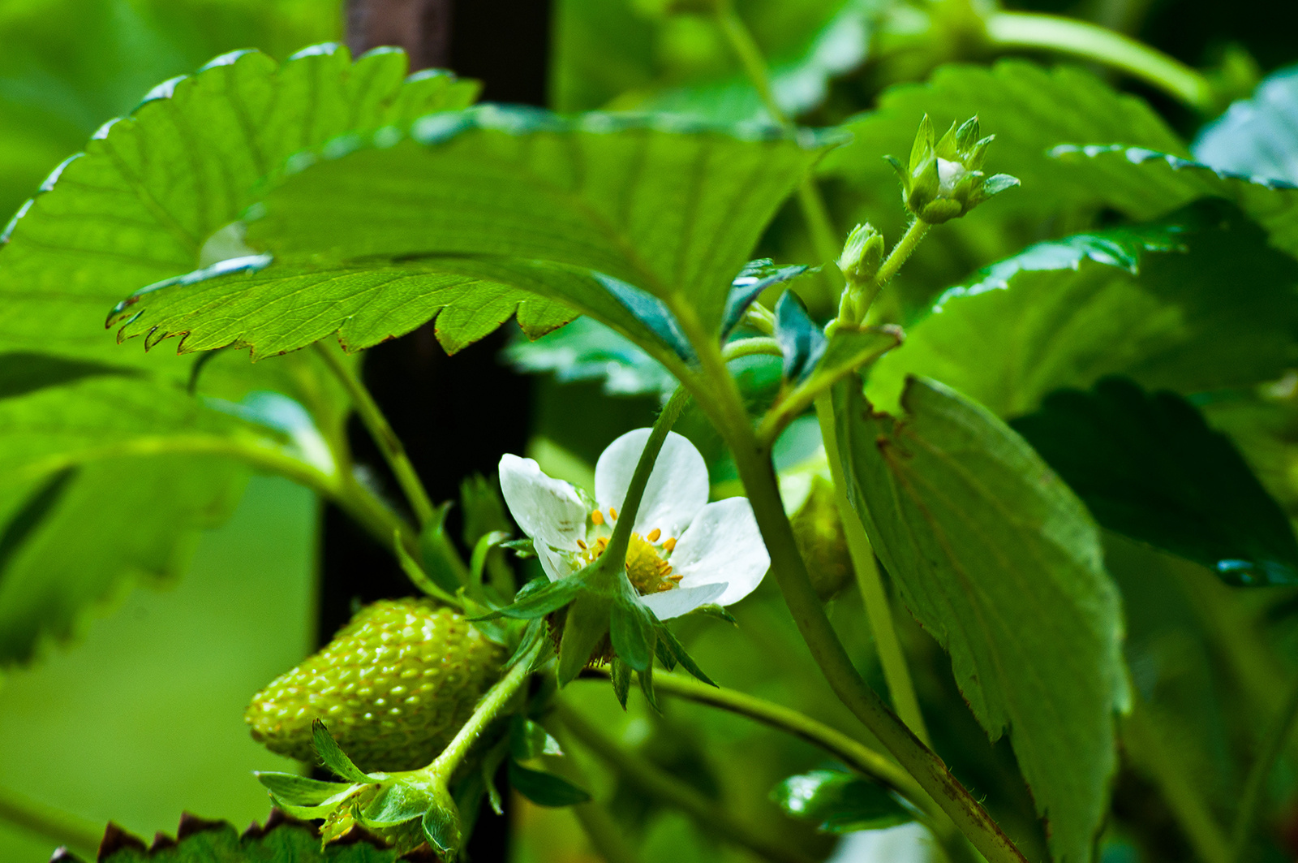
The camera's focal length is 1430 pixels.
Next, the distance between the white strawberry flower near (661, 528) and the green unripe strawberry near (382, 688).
31mm.

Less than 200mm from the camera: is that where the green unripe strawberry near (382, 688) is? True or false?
True.

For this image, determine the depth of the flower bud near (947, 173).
122mm.

